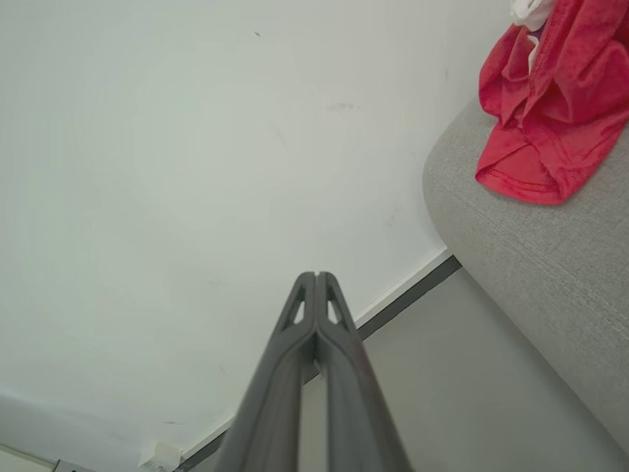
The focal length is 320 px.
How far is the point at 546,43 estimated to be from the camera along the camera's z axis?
8.96 inches

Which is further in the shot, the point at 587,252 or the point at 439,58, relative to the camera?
the point at 439,58

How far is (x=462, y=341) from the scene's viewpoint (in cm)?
60.3

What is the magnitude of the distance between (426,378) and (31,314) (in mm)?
866

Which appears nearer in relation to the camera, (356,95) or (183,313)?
(356,95)

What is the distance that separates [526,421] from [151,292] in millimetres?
723

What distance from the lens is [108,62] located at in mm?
509

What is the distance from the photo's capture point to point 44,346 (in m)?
0.74

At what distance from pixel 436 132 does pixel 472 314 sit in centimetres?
35.9

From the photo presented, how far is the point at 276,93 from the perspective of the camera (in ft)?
1.78

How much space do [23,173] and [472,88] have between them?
0.79 metres

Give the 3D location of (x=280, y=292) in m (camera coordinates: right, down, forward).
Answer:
(-0.077, 0.124, 0.707)

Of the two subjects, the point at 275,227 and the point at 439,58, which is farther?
the point at 275,227

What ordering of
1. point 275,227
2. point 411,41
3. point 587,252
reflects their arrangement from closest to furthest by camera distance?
point 587,252, point 411,41, point 275,227

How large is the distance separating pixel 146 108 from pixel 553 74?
55.2 cm

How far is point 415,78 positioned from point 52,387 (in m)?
1.10

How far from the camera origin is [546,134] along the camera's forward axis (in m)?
0.26

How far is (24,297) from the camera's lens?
677mm

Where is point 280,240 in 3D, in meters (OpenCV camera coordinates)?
(-0.071, 0.008, 0.653)

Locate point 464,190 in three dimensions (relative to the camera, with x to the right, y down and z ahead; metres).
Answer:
(0.159, -0.049, 0.342)

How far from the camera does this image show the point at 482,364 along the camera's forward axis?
54.2 centimetres

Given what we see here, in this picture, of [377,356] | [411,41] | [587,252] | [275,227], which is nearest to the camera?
[587,252]

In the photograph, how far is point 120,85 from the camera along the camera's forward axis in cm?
52.2
